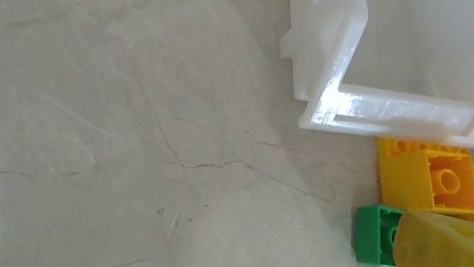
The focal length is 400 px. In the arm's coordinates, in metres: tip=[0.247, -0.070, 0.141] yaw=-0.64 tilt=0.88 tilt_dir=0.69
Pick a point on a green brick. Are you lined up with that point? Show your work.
Green brick: pixel (375, 220)
Spot straight below the gripper: (125, 242)
Gap right in the image ≈ 0.137 m
Gap up in the image ≈ 0.010 m
Image right, in the arm's axes = (cos(yaw), sin(yaw)) = (cos(-0.64), sin(-0.64)) = (0.802, -0.597)
Image up, in the arm's axes = (-sin(yaw), cos(yaw)) = (0.597, 0.802)
Move = gap right · image right + gap up · image up = 0.137 · (0.802, -0.597) + 0.010 · (0.597, 0.802) = (0.116, -0.074) m
Target = tip + move = (0.247, -0.070) + (0.116, -0.074) = (0.363, -0.144) m
Distance to move = √(0.116² + (-0.074)²) = 0.138 m
Lined up (within 0.02 m)? 0.138 ≥ 0.02, so no
